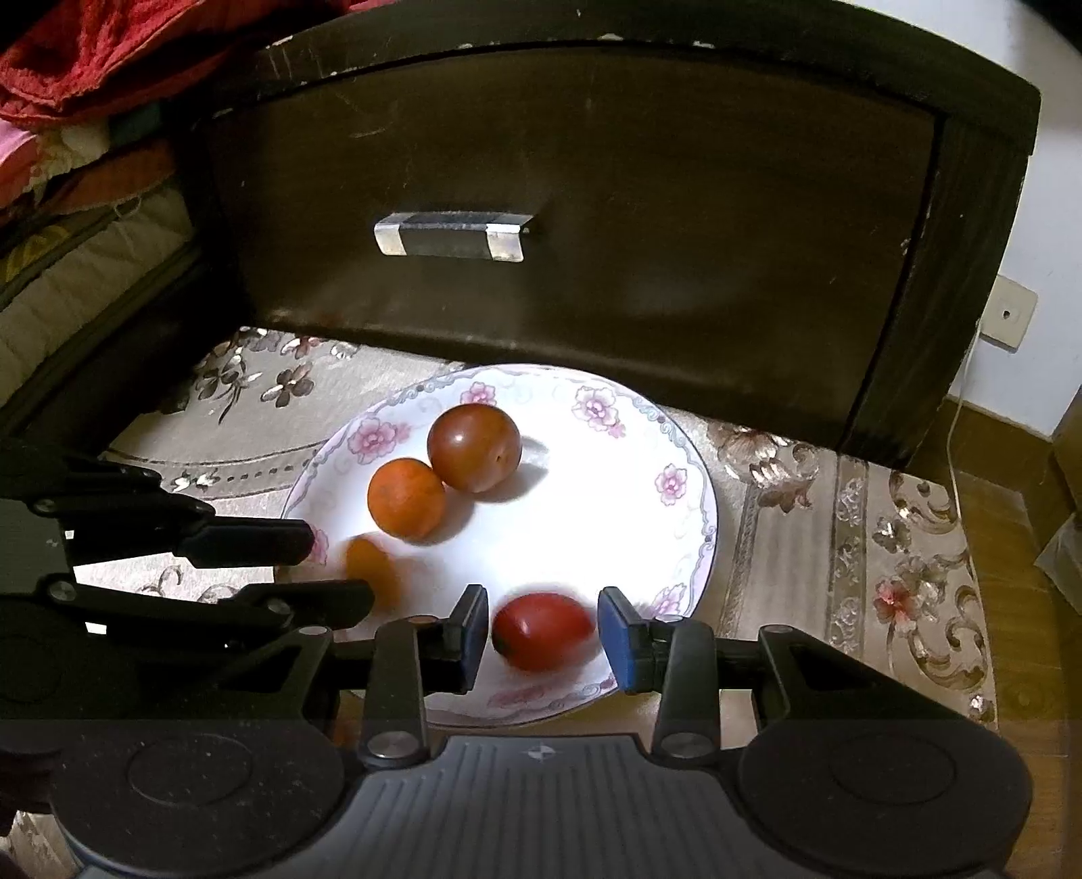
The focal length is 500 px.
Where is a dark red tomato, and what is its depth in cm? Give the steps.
Pixel: (475, 439)
Opposite edges: (431, 466), (517, 428)
Size in the image = sqrt((517 - 431)^2 + (466 - 428)^2) = 94 px
Physical size ≈ 4.1 cm
Distance from the camera = focal length * physical size / size in the image = 500 * 4.1 / 94 = 21.8 cm
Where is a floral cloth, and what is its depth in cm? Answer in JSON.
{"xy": [880, 541], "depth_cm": 20.2}
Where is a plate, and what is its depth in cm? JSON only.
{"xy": [684, 541], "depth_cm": 18.4}
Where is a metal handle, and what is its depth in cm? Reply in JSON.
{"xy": [452, 233], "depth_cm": 22.9}
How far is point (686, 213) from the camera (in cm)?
19.7
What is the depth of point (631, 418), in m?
0.229
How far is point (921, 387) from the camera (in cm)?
19.8
